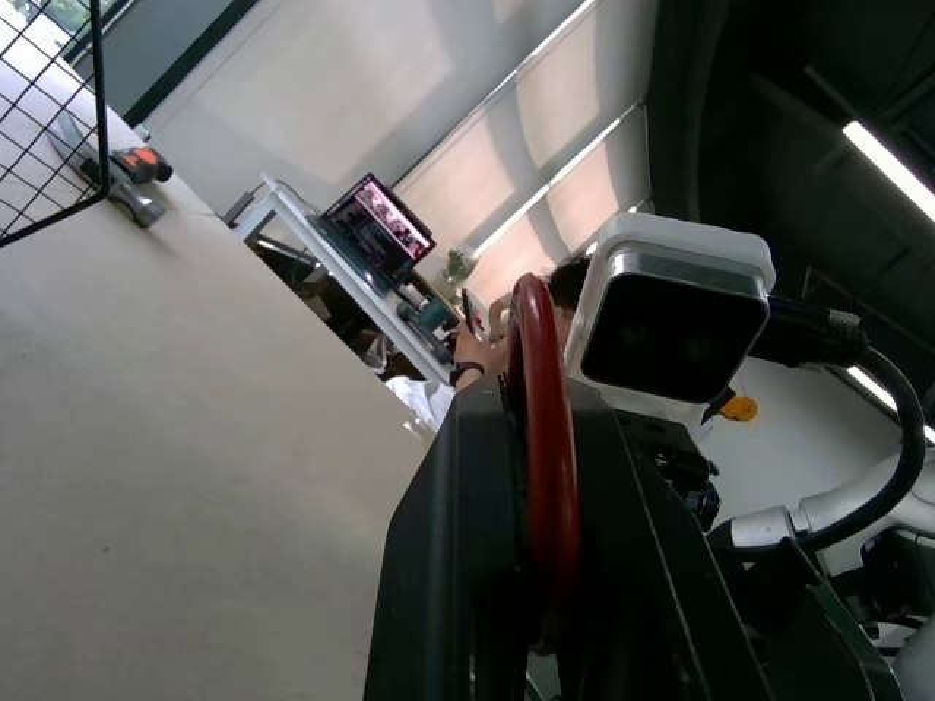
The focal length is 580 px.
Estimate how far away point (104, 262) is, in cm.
34.9
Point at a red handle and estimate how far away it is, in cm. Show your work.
Pixel: (536, 387)
Edge pixels: (521, 278), (566, 601)
Size in pixels = sqrt((566 - 521)**2 + (601 - 278)**2) = 326 px
True size ~ 4.0 cm
Depth = focal length * true size / size in pixels = 580 * 4.0 / 326 = 7.1 cm
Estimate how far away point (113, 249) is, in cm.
37.5
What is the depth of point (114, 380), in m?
0.268
